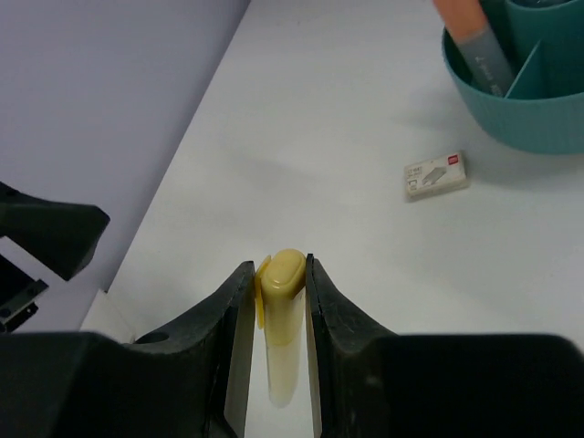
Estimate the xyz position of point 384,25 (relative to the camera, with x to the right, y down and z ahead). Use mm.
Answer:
(111, -241, 438)

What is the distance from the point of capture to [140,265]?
617 mm

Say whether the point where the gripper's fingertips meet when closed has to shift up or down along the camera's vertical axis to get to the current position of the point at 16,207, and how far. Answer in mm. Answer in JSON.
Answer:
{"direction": "up", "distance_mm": 28}

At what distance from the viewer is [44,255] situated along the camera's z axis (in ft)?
0.767

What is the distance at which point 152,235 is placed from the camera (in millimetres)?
625

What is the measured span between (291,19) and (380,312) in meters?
0.487

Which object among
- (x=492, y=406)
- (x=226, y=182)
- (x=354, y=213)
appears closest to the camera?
(x=492, y=406)

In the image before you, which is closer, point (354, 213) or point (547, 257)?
point (547, 257)

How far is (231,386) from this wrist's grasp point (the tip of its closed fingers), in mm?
66

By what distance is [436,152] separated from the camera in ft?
1.110

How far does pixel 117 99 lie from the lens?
0.613m

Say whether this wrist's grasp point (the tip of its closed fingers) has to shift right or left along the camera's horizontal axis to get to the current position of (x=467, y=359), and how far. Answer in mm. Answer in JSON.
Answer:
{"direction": "right", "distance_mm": 21}

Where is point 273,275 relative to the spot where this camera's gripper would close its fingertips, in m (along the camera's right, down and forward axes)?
(-0.002, 0.001, -0.016)

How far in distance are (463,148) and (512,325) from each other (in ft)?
0.511

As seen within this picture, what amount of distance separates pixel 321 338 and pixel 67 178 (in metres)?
0.658

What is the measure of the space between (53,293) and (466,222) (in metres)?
0.684

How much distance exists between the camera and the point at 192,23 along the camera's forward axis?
2.141ft

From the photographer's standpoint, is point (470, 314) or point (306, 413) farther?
point (306, 413)

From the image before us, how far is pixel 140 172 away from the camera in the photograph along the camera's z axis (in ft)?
2.225

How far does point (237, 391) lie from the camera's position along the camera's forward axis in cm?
9.6

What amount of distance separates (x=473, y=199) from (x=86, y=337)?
1.047 ft

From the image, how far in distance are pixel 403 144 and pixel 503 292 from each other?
0.556ft

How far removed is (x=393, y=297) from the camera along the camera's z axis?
318 millimetres

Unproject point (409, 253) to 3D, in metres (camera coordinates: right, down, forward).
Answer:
(0.103, 0.028, 0.323)

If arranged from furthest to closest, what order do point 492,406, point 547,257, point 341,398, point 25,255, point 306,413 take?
point 25,255 → point 306,413 → point 547,257 → point 341,398 → point 492,406

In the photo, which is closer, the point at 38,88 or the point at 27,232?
the point at 27,232

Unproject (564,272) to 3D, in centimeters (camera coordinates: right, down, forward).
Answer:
(18.7, 3.5, 24.7)
